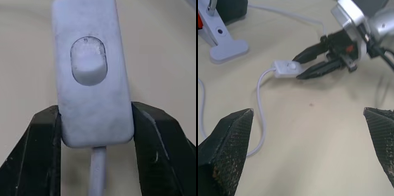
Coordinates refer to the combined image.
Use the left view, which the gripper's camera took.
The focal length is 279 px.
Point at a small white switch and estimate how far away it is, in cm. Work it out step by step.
Pixel: (90, 77)
Edges: (85, 36), (91, 85)
Size in pixels = √((91 - 85)² + (85 - 36)²) = 49 px
Real size ≈ 1.7 cm
Depth = focal length × real size / size in pixels = 279 × 1.7 / 49 = 9.7 cm
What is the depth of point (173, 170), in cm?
6.4
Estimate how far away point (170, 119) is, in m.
0.077
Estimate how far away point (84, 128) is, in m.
0.089
